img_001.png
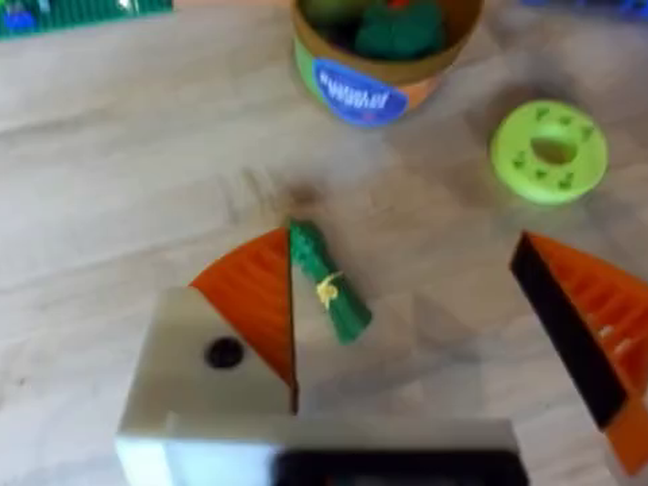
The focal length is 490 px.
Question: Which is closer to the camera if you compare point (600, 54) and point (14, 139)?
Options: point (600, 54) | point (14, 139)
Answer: point (14, 139)

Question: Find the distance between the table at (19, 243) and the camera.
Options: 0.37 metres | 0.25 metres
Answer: 0.37 metres

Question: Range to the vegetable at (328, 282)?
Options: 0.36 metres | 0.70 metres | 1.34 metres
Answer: 0.36 metres

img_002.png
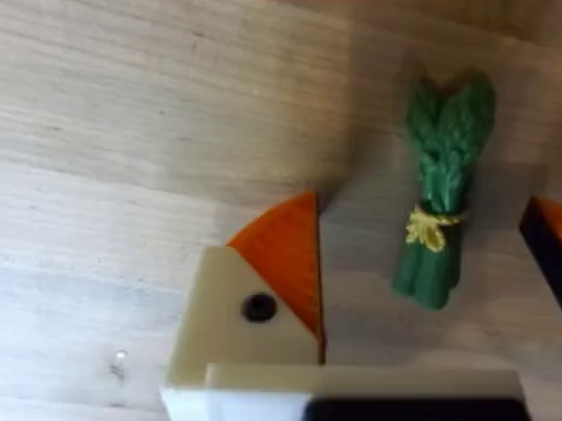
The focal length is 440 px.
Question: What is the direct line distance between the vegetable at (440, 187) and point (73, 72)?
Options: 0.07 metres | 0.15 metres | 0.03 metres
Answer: 0.15 metres

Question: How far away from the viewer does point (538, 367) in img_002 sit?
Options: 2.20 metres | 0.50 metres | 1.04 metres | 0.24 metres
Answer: 0.24 metres

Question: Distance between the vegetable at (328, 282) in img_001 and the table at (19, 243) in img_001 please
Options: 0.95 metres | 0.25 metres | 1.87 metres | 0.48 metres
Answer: 0.25 metres

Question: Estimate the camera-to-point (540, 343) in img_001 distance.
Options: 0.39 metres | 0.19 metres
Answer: 0.39 metres

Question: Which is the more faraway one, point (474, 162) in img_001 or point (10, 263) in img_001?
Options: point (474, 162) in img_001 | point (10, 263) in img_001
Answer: point (474, 162) in img_001

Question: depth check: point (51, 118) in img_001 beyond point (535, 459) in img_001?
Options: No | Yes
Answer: Yes

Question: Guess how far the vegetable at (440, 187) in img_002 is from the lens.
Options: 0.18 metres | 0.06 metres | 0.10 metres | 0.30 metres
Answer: 0.18 metres

